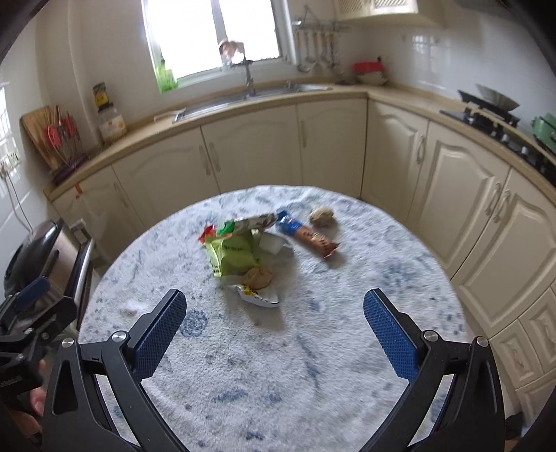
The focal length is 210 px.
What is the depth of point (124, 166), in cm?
72.8
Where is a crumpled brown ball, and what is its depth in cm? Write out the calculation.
Pixel: (321, 216)
Edges: (308, 217), (334, 216)
Span in pixels = sqrt((334 - 308)**2 + (217 - 216)**2) = 26 px
Actual span ~ 4.0 cm
Distance from the camera = focal length * actual span / span in pixels = 210 * 4.0 / 26 = 32.3 cm
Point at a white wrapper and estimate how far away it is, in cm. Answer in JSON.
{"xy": [259, 296], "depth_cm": 23.1}
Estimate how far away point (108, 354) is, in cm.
5.0
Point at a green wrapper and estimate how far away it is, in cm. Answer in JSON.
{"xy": [233, 256], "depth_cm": 26.5}
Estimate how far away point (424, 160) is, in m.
0.750
